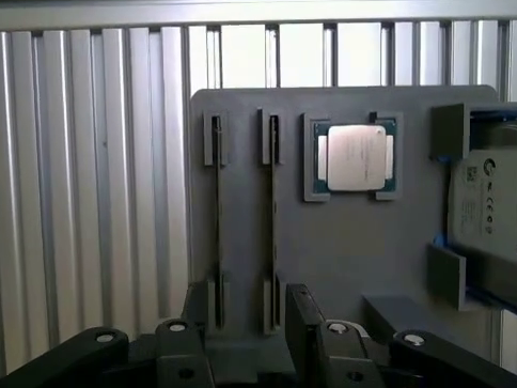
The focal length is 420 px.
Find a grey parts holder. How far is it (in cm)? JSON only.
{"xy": [353, 245], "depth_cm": 28.8}
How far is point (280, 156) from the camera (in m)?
0.262
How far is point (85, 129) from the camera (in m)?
0.293
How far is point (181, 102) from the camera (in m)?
0.290
